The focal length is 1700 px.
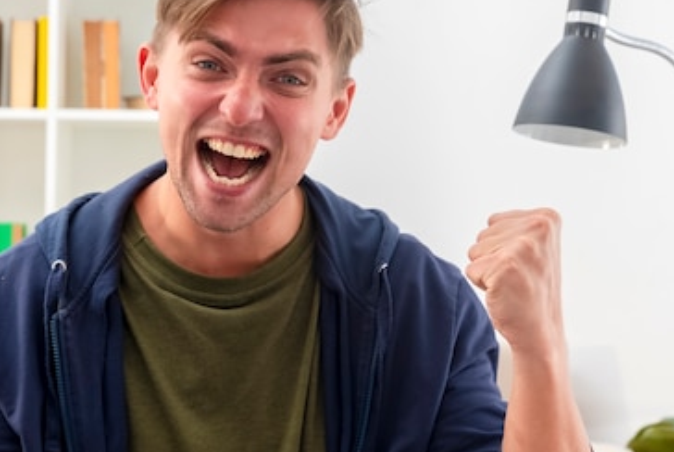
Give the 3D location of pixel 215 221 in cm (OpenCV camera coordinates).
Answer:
(-14, -1, 192)

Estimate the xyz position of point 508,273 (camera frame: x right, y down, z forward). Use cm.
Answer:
(17, 5, 170)

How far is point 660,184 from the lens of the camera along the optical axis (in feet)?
12.7

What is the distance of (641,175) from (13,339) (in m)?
2.25

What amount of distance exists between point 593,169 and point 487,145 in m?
0.24

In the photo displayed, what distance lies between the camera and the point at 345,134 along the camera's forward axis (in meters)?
3.88

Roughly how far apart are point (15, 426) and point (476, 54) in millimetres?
2251

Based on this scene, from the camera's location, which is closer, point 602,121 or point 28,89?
point 602,121

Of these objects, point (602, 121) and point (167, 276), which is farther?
point (602, 121)

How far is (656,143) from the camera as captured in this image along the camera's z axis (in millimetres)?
3873

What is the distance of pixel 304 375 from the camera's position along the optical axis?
1929 millimetres

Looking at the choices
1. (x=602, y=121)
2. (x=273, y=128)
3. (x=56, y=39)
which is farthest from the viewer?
(x=56, y=39)

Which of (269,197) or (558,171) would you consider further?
(558,171)

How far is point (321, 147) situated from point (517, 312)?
2.19 meters

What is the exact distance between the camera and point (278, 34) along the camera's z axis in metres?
1.92

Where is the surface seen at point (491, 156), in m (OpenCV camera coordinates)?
(0.35, -0.16, 3.88)

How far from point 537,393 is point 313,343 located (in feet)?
0.99

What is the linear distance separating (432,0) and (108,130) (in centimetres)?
83

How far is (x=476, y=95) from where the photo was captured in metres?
3.90

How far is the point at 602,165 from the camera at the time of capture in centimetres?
387

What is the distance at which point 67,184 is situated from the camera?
12.9 feet

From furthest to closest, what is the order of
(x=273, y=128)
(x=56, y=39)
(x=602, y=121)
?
(x=56, y=39) > (x=602, y=121) > (x=273, y=128)

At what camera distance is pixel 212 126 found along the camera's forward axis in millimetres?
1910
